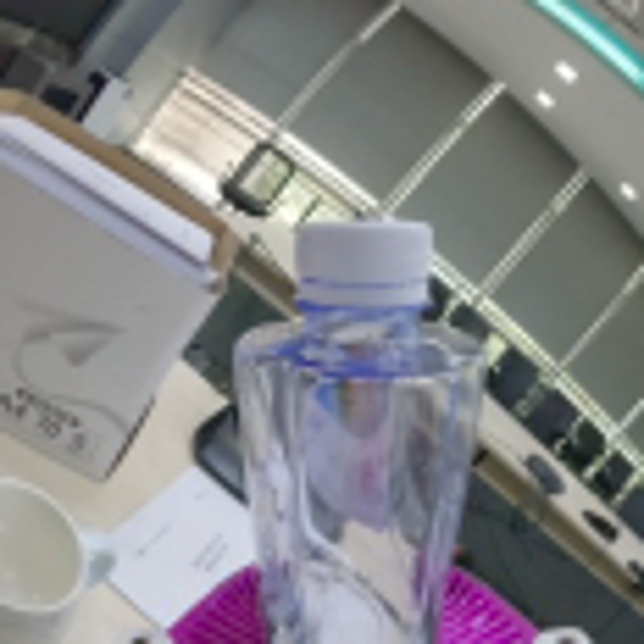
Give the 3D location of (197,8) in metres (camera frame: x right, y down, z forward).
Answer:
(-1.221, -2.989, 3.737)

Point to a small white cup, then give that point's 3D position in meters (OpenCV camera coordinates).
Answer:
(13, 585), at (-0.204, 0.160, 0.228)

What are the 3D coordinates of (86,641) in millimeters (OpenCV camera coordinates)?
(-172, 215, 253)

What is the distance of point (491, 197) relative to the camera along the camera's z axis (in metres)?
4.77

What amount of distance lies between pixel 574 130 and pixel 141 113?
14.129 ft

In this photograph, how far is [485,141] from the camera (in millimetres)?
4636

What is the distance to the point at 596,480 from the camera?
16.305 ft

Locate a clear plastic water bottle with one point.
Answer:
(352, 469)

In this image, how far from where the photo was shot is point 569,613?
1941 millimetres

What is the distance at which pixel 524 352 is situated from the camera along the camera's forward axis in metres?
5.11

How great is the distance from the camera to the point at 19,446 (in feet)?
1.17

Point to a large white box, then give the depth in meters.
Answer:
[41, 285], 0.310 meters

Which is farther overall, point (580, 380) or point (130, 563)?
point (580, 380)

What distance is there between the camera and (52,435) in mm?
363

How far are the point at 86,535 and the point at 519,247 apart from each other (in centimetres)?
521.6

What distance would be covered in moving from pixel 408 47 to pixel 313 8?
3.567 feet

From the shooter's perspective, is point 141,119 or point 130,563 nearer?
point 130,563

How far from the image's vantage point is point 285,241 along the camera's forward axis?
209.7cm

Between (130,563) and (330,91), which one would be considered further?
(330,91)

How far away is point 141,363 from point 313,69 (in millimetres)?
4946
